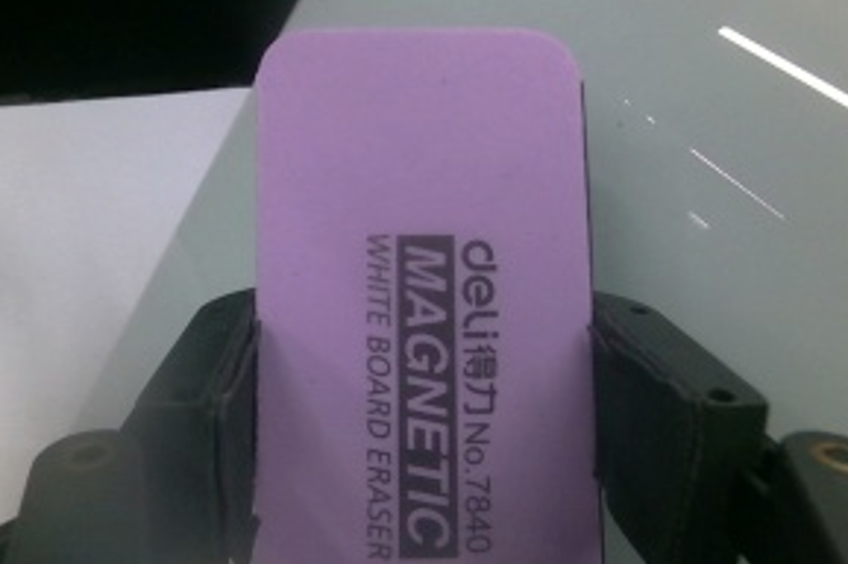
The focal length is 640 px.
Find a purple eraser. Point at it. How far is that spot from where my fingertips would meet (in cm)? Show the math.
Where the fingertips would meet: pixel (413, 336), depth ≈ 11.2 cm
Purple eraser: pixel (429, 539), depth ≈ 7.8 cm
Ahead = object depth - fingertip depth = 7.8 - 11.2 = -3.4 cm
Right of the fingertips ≈ -0.1 cm
Down from the fingertips ≈ 2.3 cm
Total distance = √(ahead² + right² + down²) = √((-3.4)² + (-0.1)² + 2.3²) = 4.1 cm
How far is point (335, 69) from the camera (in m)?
0.08
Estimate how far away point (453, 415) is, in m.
0.08
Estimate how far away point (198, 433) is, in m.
0.07
